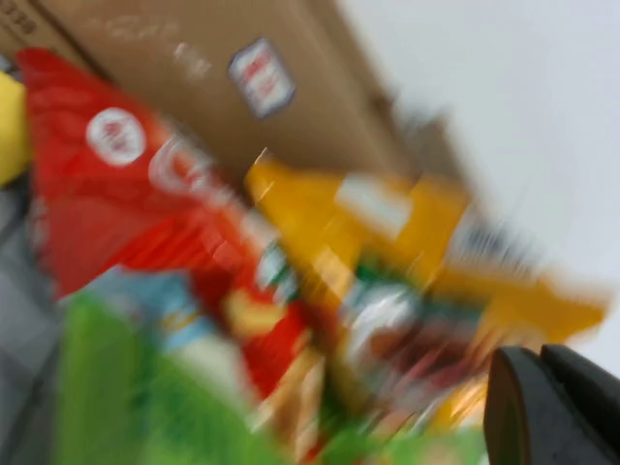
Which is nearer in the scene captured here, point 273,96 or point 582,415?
point 582,415

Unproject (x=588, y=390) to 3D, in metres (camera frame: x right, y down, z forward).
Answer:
(0.044, 0.024, 0.093)

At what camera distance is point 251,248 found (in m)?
0.254

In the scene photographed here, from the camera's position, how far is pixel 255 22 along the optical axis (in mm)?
312

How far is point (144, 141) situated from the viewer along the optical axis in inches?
9.95

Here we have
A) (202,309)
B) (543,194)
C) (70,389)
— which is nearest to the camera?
(70,389)

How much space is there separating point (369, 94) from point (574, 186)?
0.281 m

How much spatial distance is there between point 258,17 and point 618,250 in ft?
1.998

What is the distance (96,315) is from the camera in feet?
0.783

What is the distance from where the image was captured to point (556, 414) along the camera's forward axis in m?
0.084

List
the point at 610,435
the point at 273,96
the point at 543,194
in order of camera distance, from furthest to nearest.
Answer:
the point at 543,194 > the point at 273,96 > the point at 610,435

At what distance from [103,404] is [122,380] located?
0.037ft

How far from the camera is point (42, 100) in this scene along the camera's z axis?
0.255 meters

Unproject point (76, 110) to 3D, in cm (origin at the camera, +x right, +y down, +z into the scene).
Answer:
(-9.9, -5.6, 25.4)

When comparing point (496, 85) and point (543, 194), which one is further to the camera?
point (543, 194)

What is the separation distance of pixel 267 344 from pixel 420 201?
103mm

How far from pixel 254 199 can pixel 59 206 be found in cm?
9.4

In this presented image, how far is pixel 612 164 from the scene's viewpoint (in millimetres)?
658

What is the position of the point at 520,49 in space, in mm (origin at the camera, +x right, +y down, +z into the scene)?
(207, -184, 571)

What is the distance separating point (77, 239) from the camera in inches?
8.14

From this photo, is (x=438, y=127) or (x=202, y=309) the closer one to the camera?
(x=202, y=309)

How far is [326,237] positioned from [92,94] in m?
0.126

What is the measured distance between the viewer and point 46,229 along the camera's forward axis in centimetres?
21.2
